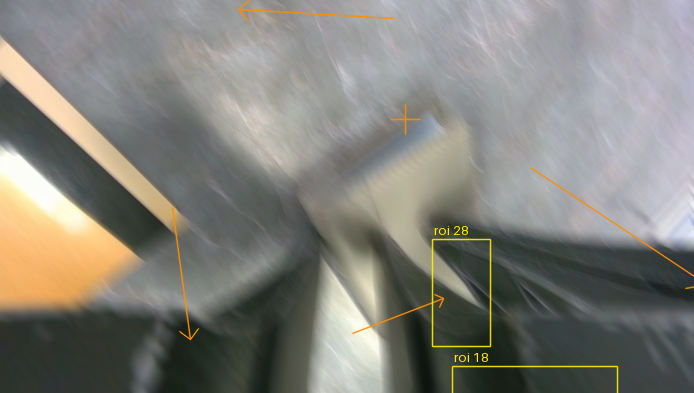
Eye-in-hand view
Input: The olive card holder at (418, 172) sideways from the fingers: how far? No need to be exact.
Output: Maybe 1 inch to the right.
